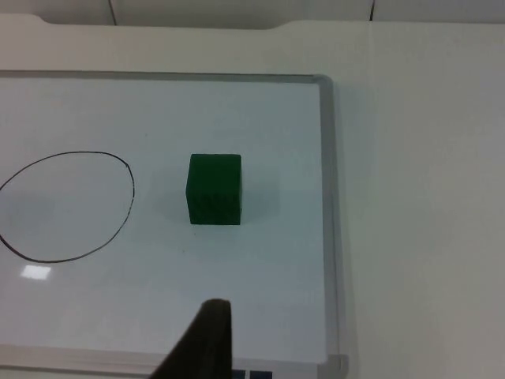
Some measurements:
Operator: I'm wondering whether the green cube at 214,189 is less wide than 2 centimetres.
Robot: Nope
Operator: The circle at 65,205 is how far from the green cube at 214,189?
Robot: 17.0 centimetres
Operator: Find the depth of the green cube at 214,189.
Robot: 43.5 centimetres
